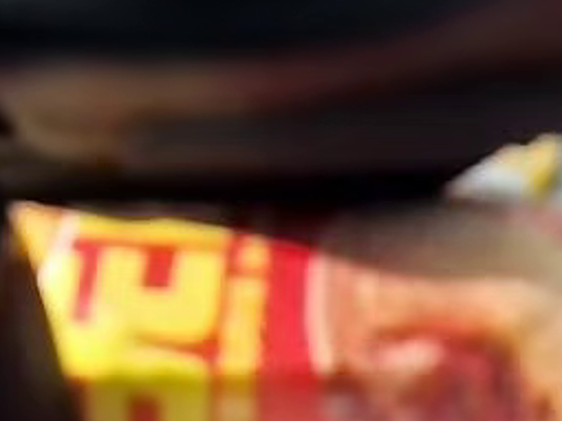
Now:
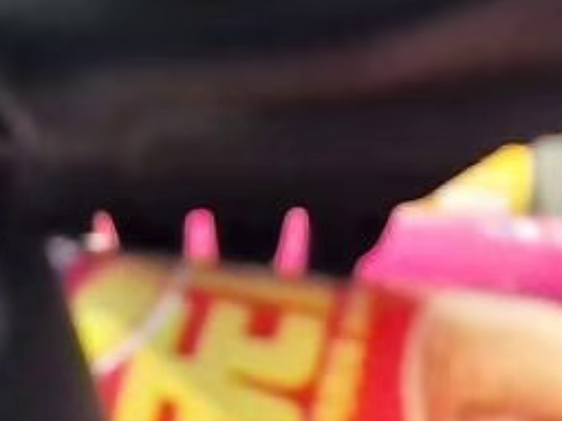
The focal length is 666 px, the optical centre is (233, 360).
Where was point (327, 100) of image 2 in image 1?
on the gripper
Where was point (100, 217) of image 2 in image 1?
moved
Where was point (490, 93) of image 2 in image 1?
on the gripper
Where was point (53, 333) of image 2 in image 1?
on the gripper
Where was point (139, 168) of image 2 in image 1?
on the gripper
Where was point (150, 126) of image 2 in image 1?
on the gripper
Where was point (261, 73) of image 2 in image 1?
on the gripper
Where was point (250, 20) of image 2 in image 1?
on the gripper
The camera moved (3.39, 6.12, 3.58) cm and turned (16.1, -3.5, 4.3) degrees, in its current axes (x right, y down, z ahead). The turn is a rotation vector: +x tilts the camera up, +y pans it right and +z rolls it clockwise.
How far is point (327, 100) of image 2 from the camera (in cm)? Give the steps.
In image 1: it moves with the camera, so can't triangulate
Estimated depth: about 5.4 cm
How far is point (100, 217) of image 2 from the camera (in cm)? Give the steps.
In image 1: it moved, so can't triangulate
Estimated depth: about 6.4 cm
